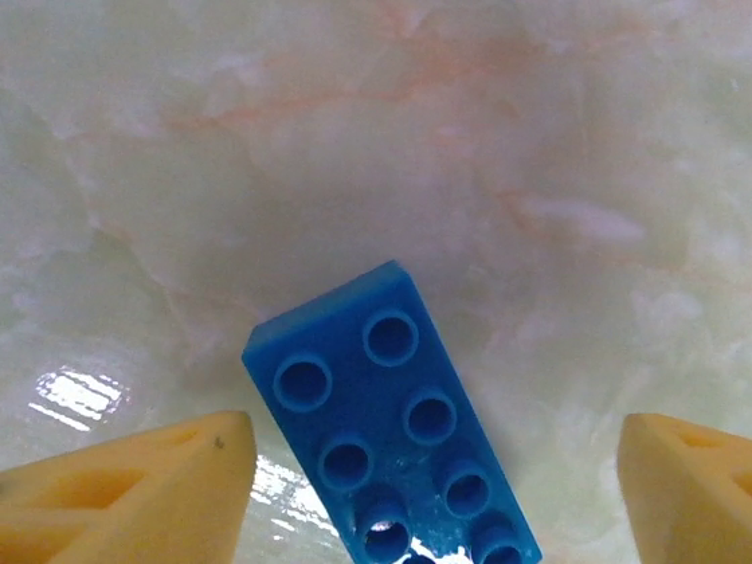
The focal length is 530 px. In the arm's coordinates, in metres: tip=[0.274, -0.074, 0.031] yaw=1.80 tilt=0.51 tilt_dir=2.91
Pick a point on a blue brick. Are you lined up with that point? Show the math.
Blue brick: at (363, 375)
Where the gripper would land: (435, 406)
Gap right in the picture: about -0.014 m
Gap up in the picture: about 0.007 m
Picture right, in the arm's axes = (cos(yaw), sin(yaw)) = (cos(1.80), sin(1.80)) = (-0.227, 0.974)
Picture up, in the arm's axes = (-sin(yaw), cos(yaw)) = (-0.974, -0.227)
Move = gap right * picture right + gap up * picture up = -0.014 * (-0.227, 0.974) + 0.007 * (-0.974, -0.227) = (-0.004, -0.015) m
Target = tip + move = (0.274, -0.074) + (-0.004, -0.015) = (0.270, -0.089) m
Length of the move = sqrt((-0.004)^2 + (-0.015)^2) = 0.016 m
Lined up (within 0.02 m)? 0.016 < 0.02, so yes
